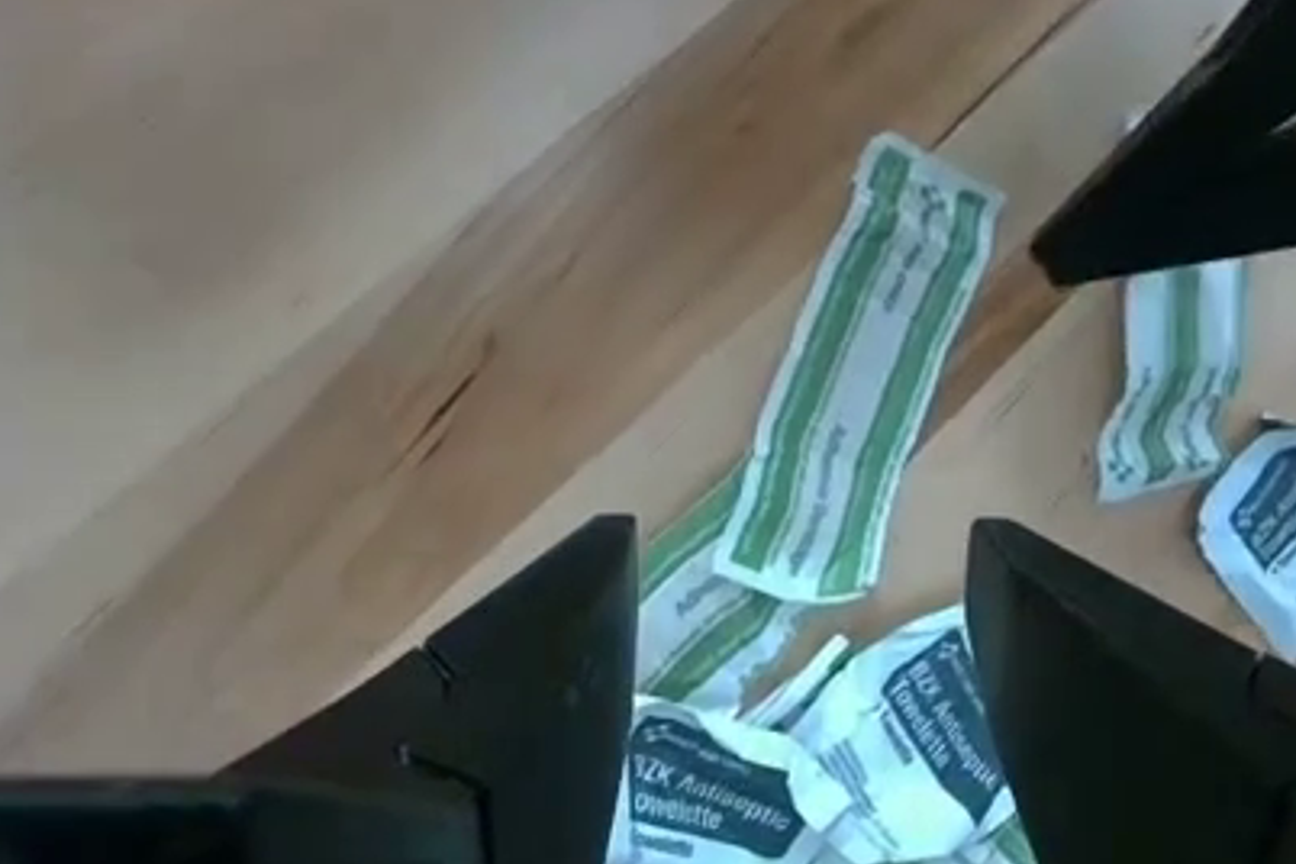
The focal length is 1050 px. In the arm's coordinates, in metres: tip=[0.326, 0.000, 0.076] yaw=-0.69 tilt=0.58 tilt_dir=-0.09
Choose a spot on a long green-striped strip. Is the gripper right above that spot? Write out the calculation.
Long green-striped strip: at (846, 365)
Spot straight below the gripper: (565, 493)
Gap right in the picture ~ 0.053 m
Gap up in the picture ~ 0.020 m
Picture right, in the arm's axes = (cos(yaw), sin(yaw)) = (cos(-0.69), sin(-0.69)) = (0.771, -0.637)
Picture up, in the arm's axes = (-sin(yaw), cos(yaw)) = (0.637, 0.771)
Move = gap right * picture right + gap up * picture up = 0.053 * (0.771, -0.637) + 0.020 * (0.637, 0.771) = (0.054, -0.018) m
Goal = tip + move = (0.326, 0.000) + (0.054, -0.018) = (0.380, -0.018) m
Distance to move = sqrt(0.054**2 + (-0.018)**2) = 0.057 m
Lined up (within 0.02 m)? 0.057 >= 0.02, so no
